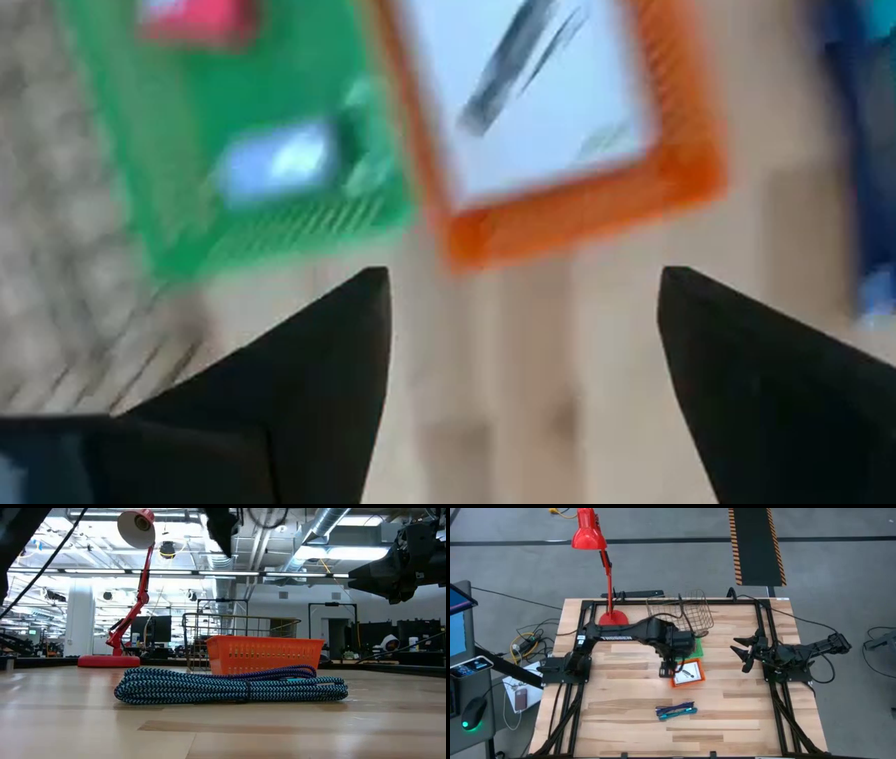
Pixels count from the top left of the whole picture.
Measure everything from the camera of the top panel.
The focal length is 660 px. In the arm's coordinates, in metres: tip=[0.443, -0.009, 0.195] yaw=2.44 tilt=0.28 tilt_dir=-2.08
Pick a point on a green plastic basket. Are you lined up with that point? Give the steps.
Green plastic basket: at (214, 54)
Spot straight below the gripper: (519, 200)
Error right in the picture ≈ -0.143 m
Error up in the picture ≈ 0.065 m
Picture right, in the arm's axes = (cos(yaw), sin(yaw)) = (cos(2.44), sin(2.44)) = (-0.764, 0.645)
Picture up, in the arm's axes = (-sin(yaw), cos(yaw)) = (-0.645, -0.764)
Move = error right × picture right + error up × picture up = -0.143 × (-0.764, 0.645) + 0.065 × (-0.645, -0.764) = (0.067, -0.142) m
Target = tip + move = (0.443, -0.009) + (0.067, -0.142) = (0.510, -0.151) m
Distance to move = √(0.067² + (-0.142)²) = 0.157 m
Lined up (within 0.02 m)? 0.157 ≥ 0.02, so no
